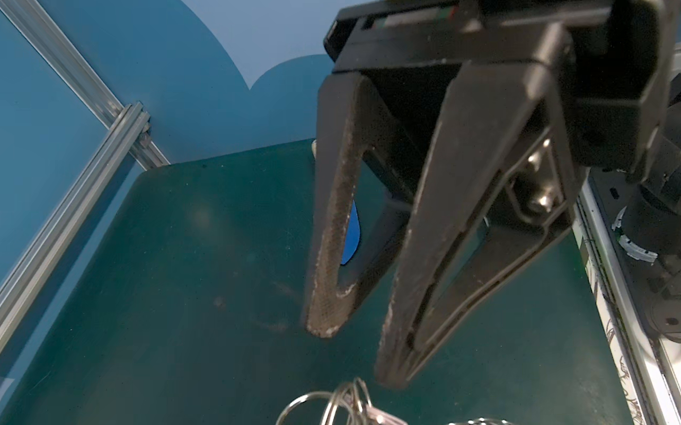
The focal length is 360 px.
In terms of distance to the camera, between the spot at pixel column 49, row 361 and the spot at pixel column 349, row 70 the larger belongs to the spot at pixel column 49, row 361.
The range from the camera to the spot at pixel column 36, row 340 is 50.4 centimeters.
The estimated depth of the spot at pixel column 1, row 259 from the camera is 49.1 centimeters.
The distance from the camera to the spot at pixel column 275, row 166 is 60.5 centimeters.
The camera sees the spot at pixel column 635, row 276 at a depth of 31.8 centimeters.
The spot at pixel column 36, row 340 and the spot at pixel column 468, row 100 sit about 64.0 centimeters from each other.
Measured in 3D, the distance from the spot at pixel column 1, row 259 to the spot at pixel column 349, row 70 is 58.6 centimeters.
